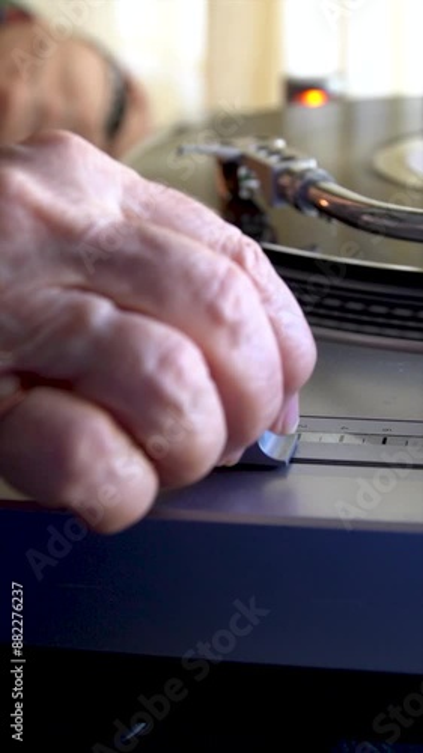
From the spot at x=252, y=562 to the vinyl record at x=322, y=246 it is 8.4 inches.
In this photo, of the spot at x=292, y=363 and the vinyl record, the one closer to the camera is the spot at x=292, y=363.
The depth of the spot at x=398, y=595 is 21.1 inches.
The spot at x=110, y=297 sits 19.8 inches from the camera.
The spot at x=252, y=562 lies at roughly 21.1 inches from the camera.
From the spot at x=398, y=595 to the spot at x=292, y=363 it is 2.9 inches.
